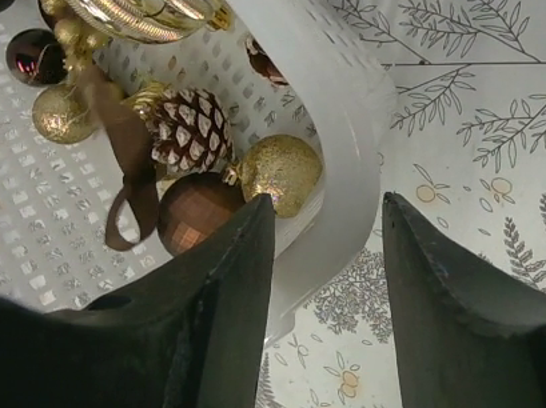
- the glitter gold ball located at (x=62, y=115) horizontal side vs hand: Left.
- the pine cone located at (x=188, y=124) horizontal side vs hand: Left.
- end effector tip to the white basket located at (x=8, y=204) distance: 23.3 centimeters.
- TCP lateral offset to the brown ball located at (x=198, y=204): Left: 6.2 centimeters.
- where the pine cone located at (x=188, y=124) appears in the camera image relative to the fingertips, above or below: Above.
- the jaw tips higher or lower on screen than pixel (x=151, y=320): Higher.
